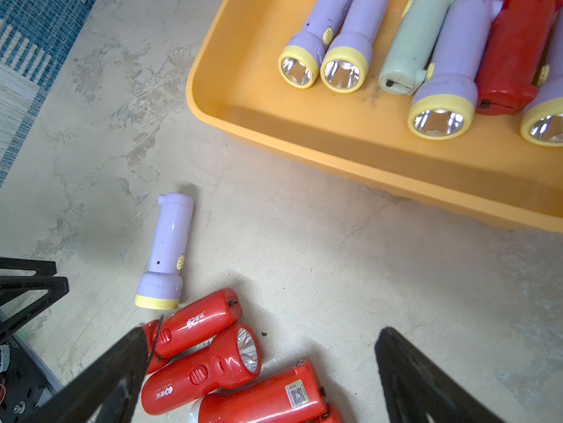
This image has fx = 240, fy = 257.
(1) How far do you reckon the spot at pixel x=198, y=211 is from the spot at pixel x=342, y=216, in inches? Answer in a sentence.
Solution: The distance separating the spot at pixel x=198, y=211 and the spot at pixel x=342, y=216 is roughly 6.9 inches.
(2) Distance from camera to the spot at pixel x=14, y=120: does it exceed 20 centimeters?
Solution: yes
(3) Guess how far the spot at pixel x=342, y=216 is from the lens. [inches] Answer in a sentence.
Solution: The spot at pixel x=342, y=216 sits 9.8 inches from the camera.
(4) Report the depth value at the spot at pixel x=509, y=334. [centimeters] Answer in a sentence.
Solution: The spot at pixel x=509, y=334 lies at roughly 19.7 centimeters from the camera.
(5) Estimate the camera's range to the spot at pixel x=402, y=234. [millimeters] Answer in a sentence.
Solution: The z-distance from the camera to the spot at pixel x=402, y=234 is 231 millimeters.
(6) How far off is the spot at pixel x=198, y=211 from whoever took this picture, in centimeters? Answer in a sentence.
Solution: The camera sees the spot at pixel x=198, y=211 at a depth of 29.6 centimeters.
